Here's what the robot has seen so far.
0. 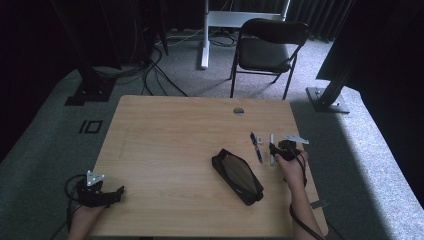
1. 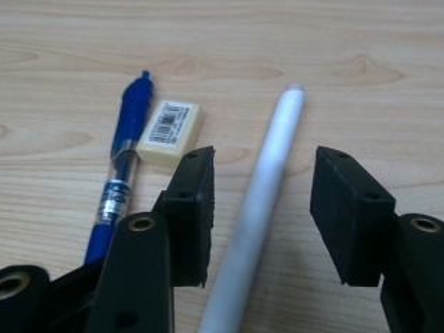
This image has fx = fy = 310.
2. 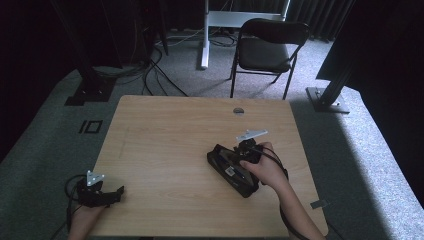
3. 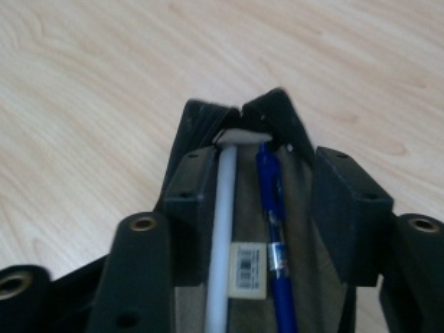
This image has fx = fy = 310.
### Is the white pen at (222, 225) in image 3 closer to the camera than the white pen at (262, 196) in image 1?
No.

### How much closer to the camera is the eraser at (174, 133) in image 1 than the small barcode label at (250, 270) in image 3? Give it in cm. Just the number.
4.5

